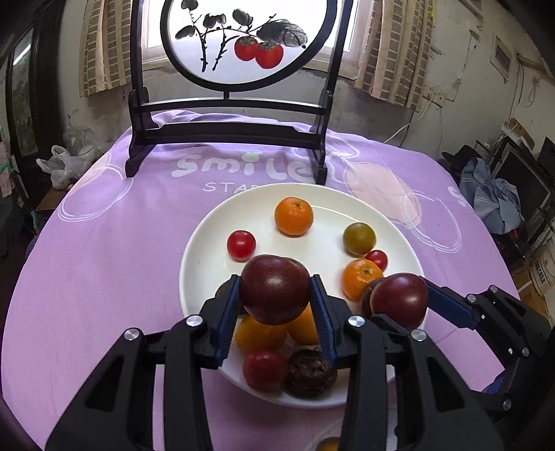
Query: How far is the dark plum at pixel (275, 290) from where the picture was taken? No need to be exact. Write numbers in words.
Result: ten centimetres
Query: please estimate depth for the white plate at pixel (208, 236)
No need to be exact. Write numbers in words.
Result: twenty-two centimetres
